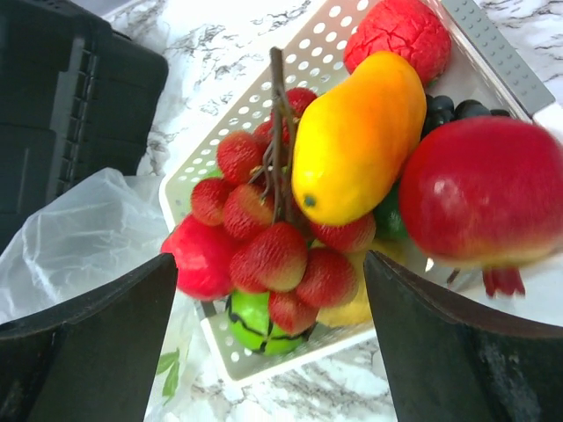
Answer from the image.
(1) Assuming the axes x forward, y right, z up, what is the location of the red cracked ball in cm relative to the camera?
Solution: [21.6, 7.4, 11.8]
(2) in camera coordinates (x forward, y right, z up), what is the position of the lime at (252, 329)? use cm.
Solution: [27.2, -2.4, -9.2]
